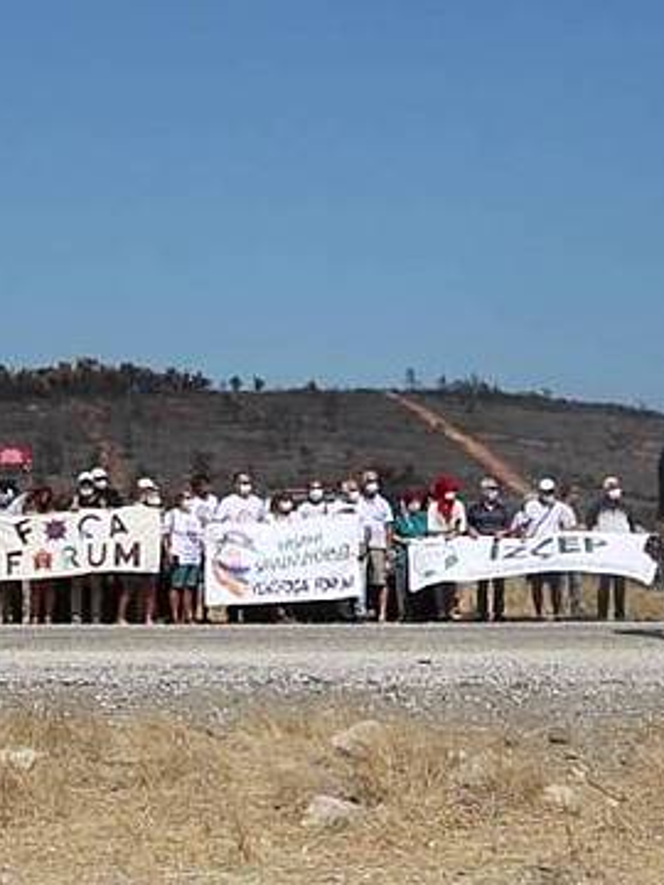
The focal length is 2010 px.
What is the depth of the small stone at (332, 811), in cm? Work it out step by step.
Edge pixels: (304, 809), (361, 815)
Actual size ≈ 34.2 cm
Size in pixels = √((361 - 304)² + (815 - 809)²) = 57 px
Depth = focal length × actual size / size in pixels = 2010 × 34.2 / 57 = 1206.0 cm
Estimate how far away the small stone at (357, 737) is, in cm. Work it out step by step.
Edge pixels: (333, 751), (384, 727)
Actual size ≈ 37.6 cm
Size in pixels = √((384 - 333)² + (751 - 727)²) = 56 px
Depth = focal length × actual size / size in pixels = 2010 × 37.6 / 56 = 1349.6 cm
